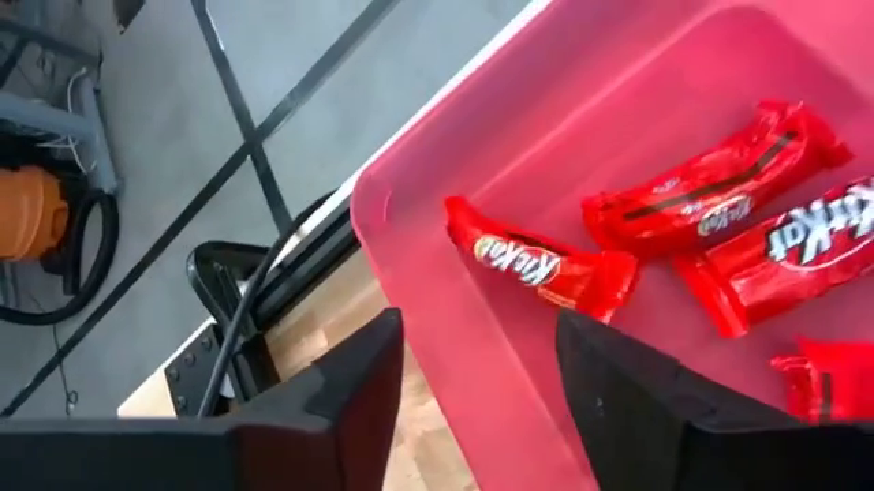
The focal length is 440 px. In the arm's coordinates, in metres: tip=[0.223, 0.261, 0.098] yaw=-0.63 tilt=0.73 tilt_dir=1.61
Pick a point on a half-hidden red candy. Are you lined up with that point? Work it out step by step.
Half-hidden red candy: at (806, 251)
Spot straight below the gripper: (575, 332)
Offset right in the image ≈ 0.082 m
Offset up in the image ≈ 0.025 m
Image right, in the arm's axes = (cos(yaw), sin(yaw)) = (cos(-0.63), sin(-0.63)) = (0.808, -0.589)
Image up, in the arm's axes = (-sin(yaw), cos(yaw)) = (0.589, 0.808)
Move = offset right × image right + offset up × image up = 0.082 × (0.808, -0.589) + 0.025 × (0.589, 0.808) = (0.081, -0.028) m
Goal = tip + move = (0.223, 0.261) + (0.081, -0.028) = (0.304, 0.233) m
Length of the move = √(0.081² + (-0.028)²) = 0.086 m
Lined up (within 0.02 m)? 0.086 ≥ 0.02, so no
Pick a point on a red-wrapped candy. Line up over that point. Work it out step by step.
Red-wrapped candy: at (583, 280)
Spot straight below the gripper: (575, 332)
Offset right in the image ≈ 0.011 m
Offset up in the image ≈ 0.019 m
Image right, in the arm's axes = (cos(yaw), sin(yaw)) = (cos(-0.63), sin(-0.63)) = (0.808, -0.589)
Image up, in the arm's axes = (-sin(yaw), cos(yaw)) = (0.589, 0.808)
Move = offset right × image right + offset up × image up = 0.011 × (0.808, -0.589) + 0.019 × (0.589, 0.808) = (0.020, 0.009) m
Goal = tip + move = (0.223, 0.261) + (0.020, 0.009) = (0.243, 0.270) m
Length of the move = √(0.020² + 0.009²) = 0.022 m
Lined up to begin with (within 0.02 m)? 0.022 ≥ 0.02, so no
